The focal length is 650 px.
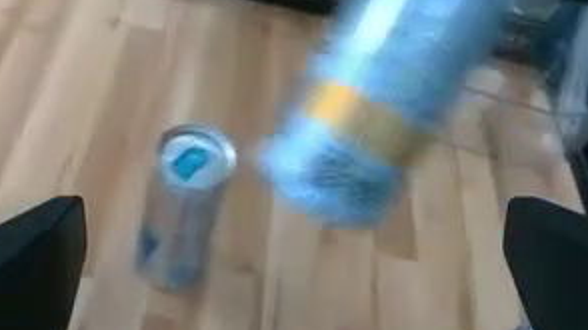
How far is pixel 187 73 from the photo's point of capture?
636mm

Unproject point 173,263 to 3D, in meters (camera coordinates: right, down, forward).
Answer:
(-0.087, 0.069, 0.462)

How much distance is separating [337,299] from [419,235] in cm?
10.9

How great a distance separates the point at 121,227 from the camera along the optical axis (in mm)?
513

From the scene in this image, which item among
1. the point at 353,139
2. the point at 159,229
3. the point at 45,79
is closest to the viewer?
the point at 353,139

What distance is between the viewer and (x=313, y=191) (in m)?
0.240

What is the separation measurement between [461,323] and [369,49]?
0.374m

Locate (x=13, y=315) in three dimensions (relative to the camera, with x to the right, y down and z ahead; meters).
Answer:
(-0.035, 0.018, 0.079)

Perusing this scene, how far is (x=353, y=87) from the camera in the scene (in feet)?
0.766

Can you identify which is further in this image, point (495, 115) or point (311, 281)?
point (495, 115)

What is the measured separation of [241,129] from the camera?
611mm

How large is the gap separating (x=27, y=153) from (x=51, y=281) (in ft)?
1.567

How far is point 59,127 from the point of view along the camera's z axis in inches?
21.74

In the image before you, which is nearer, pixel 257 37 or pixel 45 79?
pixel 45 79

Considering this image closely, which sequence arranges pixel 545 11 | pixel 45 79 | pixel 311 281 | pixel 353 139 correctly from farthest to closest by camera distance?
pixel 545 11
pixel 45 79
pixel 311 281
pixel 353 139

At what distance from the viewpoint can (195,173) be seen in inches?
15.77

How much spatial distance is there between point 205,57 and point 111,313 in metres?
0.290

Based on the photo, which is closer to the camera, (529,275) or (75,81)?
(529,275)

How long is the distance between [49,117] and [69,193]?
0.084 meters

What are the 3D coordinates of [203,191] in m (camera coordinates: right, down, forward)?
(-0.056, 0.016, 0.397)

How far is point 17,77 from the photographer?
573 mm

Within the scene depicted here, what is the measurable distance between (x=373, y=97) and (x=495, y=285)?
397 millimetres

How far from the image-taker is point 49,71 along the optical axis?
1.930 feet
